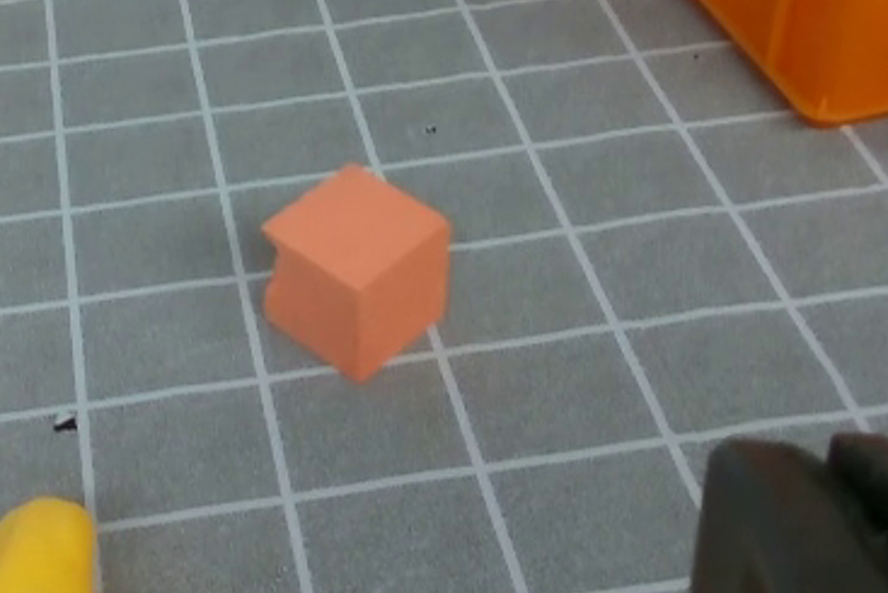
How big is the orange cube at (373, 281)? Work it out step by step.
True size ≈ 5.5 cm
Edge pixels: (277, 214), (434, 324)
Size in pixels = √((434 - 277)² + (324 - 214)²) = 192 px
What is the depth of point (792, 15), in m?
0.452
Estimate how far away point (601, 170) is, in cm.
45.5
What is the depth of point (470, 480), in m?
0.368
